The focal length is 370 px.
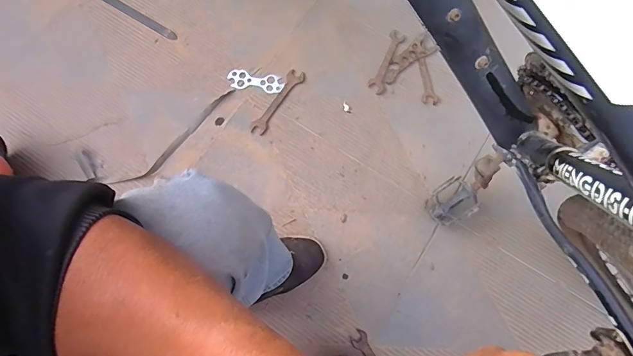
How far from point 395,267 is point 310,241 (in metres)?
0.17

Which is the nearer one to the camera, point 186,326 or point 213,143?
point 186,326

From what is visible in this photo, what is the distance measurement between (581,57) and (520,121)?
1.108 feet

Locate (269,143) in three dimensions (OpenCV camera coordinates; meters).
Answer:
(-0.102, -0.074, 0.795)

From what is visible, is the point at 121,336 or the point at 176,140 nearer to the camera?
the point at 121,336

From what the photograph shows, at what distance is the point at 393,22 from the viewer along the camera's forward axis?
2.818ft

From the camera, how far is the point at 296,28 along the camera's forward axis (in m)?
0.90

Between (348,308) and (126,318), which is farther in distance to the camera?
(348,308)

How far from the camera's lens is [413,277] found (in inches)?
28.71

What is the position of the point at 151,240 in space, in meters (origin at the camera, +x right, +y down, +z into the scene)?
(-0.091, 0.034, 0.205)

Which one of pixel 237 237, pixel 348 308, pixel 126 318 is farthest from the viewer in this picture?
pixel 348 308

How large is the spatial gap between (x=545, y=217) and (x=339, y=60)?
1.792 ft

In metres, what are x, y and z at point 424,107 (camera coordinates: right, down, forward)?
(0.238, -0.155, 0.813)

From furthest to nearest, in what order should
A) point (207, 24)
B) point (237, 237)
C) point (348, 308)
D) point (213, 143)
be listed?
point (207, 24)
point (213, 143)
point (348, 308)
point (237, 237)

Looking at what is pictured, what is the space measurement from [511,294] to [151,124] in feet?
2.75

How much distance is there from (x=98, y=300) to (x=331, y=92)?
2.317ft

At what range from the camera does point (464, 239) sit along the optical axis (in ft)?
2.43

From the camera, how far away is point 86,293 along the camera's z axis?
0.18 metres

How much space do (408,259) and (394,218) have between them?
0.09 m

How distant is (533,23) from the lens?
15.8cm

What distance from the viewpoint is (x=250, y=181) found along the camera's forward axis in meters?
0.77

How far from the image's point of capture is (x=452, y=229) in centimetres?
74.2

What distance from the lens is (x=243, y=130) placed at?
80.3 cm
